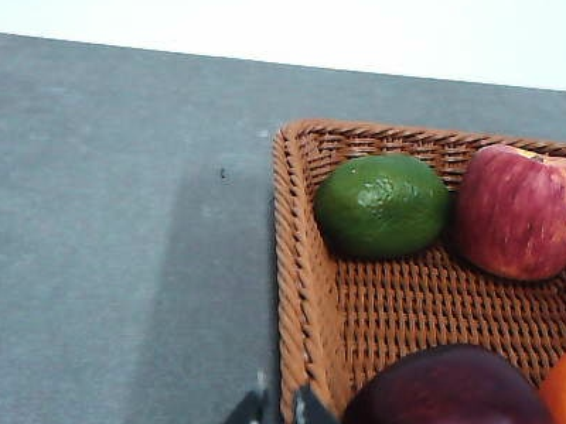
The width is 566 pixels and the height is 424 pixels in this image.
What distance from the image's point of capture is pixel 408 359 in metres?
0.22

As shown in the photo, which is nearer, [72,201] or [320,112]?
[72,201]

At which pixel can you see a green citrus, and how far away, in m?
(384, 205), 0.338 m

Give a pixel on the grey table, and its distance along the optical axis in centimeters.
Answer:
(14, 270), 34.4 centimeters

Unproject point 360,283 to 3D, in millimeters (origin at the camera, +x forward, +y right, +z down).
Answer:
(347, 42, 39)

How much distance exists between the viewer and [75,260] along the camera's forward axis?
0.36m

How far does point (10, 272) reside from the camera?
34.2cm

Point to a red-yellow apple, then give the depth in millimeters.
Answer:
(522,212), 329 millimeters

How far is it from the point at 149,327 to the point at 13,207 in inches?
5.68

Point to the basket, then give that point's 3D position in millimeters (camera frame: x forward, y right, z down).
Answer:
[303,270], at (257, 8, 24)

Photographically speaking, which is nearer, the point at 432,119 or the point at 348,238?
the point at 348,238

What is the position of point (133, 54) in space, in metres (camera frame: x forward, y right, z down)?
(0.702, -0.159, -0.168)

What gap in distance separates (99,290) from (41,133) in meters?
0.21

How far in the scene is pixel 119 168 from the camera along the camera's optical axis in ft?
1.51

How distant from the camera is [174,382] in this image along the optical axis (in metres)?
0.28

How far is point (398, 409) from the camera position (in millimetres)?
198

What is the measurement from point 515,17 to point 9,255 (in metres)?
0.58

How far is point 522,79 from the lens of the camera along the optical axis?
2.431ft

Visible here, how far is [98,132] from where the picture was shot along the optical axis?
0.51 m

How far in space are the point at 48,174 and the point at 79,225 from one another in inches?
2.86

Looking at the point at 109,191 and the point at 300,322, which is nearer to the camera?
the point at 300,322
